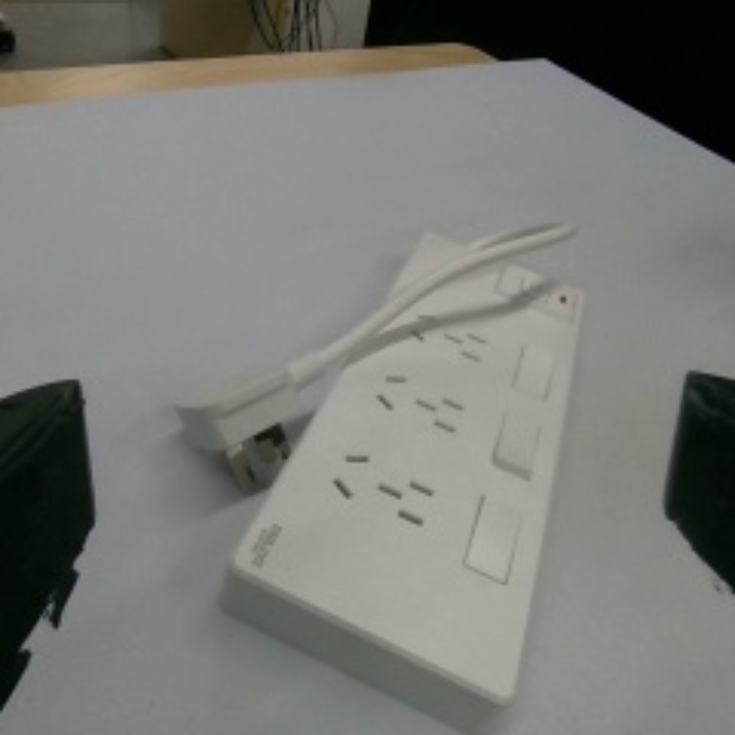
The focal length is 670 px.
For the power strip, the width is 8.3 cm.
